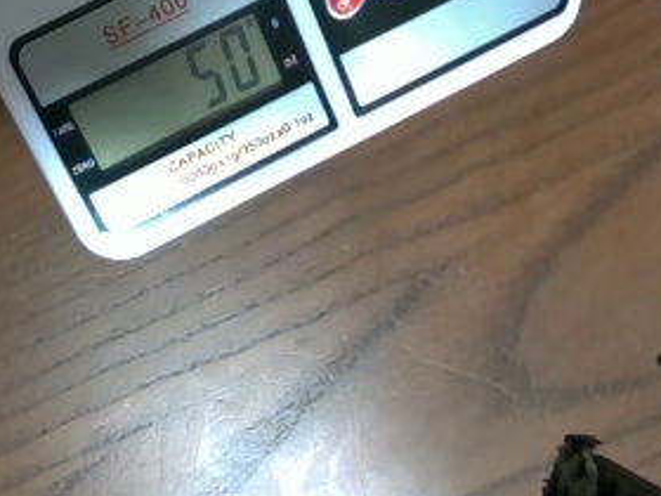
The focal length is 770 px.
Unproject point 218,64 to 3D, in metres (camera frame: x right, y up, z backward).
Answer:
(-0.028, 0.045, -0.188)

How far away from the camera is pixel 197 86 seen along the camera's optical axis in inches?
7.37

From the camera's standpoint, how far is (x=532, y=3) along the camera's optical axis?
0.21 meters

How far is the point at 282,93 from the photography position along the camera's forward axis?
196mm

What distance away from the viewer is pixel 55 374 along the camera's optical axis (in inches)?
8.04

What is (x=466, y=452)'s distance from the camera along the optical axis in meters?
0.25

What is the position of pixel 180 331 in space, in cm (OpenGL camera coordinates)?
(-4.3, -2.4, -21.4)

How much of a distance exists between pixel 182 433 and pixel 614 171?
0.15 m

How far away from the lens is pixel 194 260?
0.21 m

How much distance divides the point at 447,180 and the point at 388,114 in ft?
0.11

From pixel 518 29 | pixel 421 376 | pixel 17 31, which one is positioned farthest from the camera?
pixel 421 376

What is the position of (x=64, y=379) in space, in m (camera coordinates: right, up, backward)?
(-0.074, -0.037, -0.205)

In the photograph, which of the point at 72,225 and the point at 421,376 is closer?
the point at 72,225

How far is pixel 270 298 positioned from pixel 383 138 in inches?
2.21

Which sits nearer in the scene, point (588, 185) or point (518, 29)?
point (518, 29)

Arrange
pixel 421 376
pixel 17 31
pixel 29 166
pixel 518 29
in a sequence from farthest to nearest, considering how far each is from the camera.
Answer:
1. pixel 421 376
2. pixel 518 29
3. pixel 29 166
4. pixel 17 31

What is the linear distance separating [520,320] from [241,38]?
12.2cm

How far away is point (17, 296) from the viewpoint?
198 mm

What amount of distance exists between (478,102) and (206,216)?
89 mm

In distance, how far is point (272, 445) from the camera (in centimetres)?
22.7

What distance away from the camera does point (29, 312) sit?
0.655 ft

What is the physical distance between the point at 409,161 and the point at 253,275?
0.06m

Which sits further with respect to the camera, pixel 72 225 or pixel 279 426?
pixel 279 426
